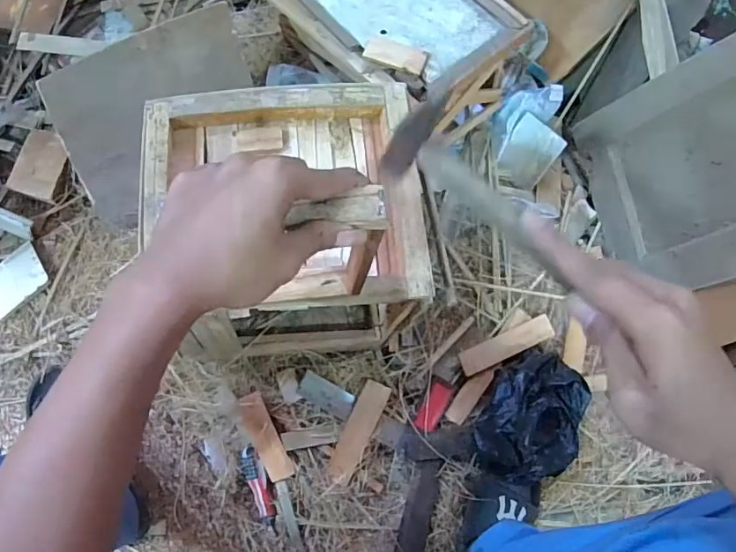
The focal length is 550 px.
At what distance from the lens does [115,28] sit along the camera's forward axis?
89.4 centimetres

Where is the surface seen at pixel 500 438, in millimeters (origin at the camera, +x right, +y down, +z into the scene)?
(172, 204, 661)

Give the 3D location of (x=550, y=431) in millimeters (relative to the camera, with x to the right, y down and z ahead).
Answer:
(269, 219, 741)

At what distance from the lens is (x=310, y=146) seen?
0.595m

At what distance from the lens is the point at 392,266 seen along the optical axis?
558mm

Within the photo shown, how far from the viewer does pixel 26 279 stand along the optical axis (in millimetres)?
755

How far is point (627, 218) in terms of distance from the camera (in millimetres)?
850

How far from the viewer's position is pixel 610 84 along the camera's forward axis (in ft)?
3.164

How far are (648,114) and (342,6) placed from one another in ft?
1.710

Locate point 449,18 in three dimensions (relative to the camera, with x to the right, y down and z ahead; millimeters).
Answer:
(111, -347, 666)

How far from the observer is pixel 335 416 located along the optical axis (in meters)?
0.729

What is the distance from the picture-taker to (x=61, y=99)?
26.27 inches

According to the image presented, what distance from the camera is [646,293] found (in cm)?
24.7
